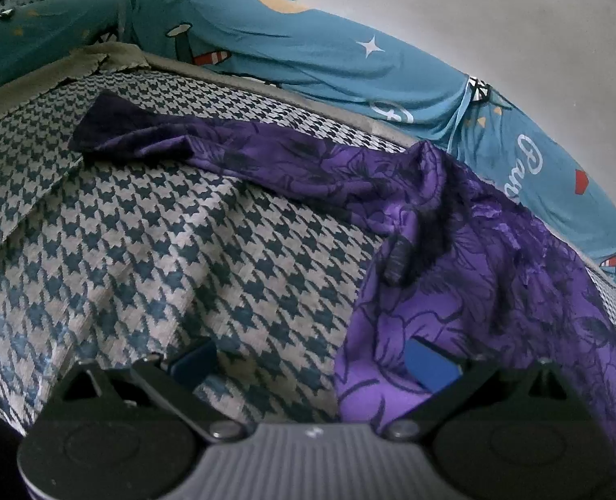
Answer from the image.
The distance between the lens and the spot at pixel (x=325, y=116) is 17.9 inches.
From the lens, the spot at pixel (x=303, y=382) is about 6.2 inches away.
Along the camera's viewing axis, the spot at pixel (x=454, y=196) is 13.4 inches out.
